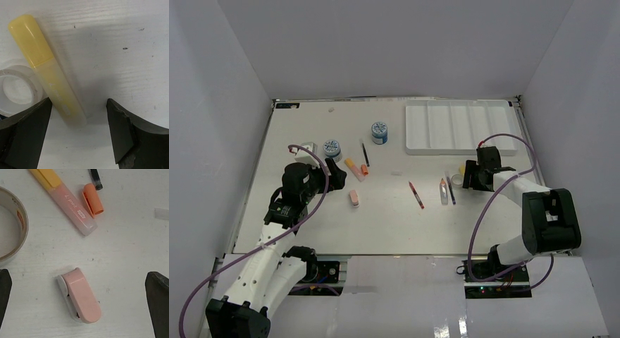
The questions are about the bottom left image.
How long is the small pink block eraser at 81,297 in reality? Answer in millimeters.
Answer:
about 62 mm
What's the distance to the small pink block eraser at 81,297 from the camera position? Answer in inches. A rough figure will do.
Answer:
about 11 in
